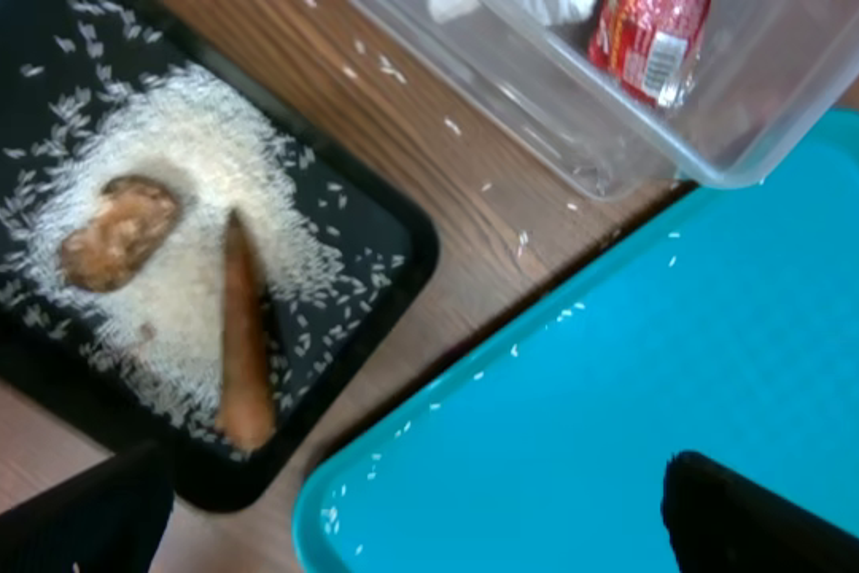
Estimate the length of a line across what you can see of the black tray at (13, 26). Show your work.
Real span ≈ 19.2 cm
Edges: (17, 387), (248, 79)
Span in the image = sqrt((248 - 17)^2 + (387 - 79)^2) = 385 px
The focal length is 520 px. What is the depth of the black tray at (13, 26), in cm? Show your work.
Depth = focal length * real span / span in the image = 520 * 19.2 / 385 = 25.9 cm
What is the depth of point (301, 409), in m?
0.290
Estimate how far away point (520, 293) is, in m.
0.298
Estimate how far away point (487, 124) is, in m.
0.285
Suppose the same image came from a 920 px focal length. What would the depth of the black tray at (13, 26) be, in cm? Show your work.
Depth = focal length * real span / span in the image = 920 * 19.2 / 385 = 45.9 cm
